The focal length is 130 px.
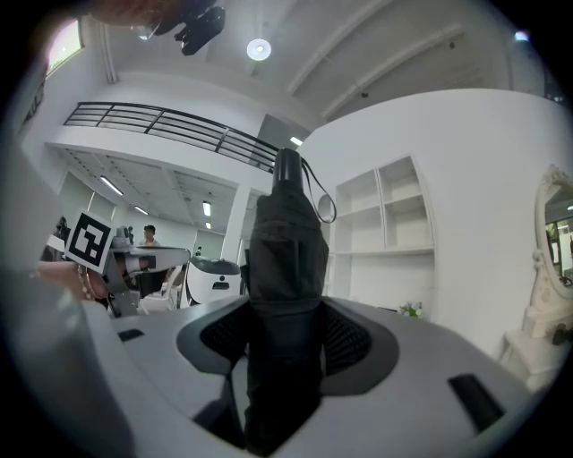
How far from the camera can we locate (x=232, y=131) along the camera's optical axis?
97.28 inches

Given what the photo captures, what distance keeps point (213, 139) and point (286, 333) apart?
3304 mm

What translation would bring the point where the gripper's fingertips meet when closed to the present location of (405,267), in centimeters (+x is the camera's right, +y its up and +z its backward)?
(85.3, -22.0, -66.5)

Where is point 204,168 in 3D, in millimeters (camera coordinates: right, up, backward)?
(-1385, 1028, -1933)

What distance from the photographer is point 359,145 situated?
1.356 m

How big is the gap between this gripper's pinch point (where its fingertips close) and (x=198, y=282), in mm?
1326

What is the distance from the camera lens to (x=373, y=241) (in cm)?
103.8

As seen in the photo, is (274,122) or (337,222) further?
(274,122)

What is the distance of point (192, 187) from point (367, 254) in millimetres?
3745

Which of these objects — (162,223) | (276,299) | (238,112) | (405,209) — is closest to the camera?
(276,299)

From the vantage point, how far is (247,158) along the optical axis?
2650 mm

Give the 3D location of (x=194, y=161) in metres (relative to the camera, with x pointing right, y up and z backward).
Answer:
(-1.553, 1.151, -1.855)

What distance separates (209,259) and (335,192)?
137.4 cm

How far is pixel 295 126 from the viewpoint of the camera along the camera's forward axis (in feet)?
11.750

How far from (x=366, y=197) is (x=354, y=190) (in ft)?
0.453

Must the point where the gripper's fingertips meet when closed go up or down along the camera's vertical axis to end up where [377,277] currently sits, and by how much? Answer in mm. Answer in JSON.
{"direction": "down", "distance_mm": 330}

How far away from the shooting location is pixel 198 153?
6.217 ft

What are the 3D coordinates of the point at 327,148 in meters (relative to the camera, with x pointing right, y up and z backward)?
(0.633, 1.312, -1.915)

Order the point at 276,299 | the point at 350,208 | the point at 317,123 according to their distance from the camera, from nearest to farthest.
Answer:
the point at 276,299
the point at 350,208
the point at 317,123

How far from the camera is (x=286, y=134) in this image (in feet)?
12.816

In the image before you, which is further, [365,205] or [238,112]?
[238,112]

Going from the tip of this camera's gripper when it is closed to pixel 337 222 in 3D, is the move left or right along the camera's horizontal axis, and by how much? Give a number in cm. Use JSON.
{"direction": "right", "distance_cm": 45.0}

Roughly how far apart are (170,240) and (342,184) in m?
6.808

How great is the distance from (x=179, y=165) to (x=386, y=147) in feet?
9.280

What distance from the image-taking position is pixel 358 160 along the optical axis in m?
1.332

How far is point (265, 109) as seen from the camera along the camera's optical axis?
10.165 ft
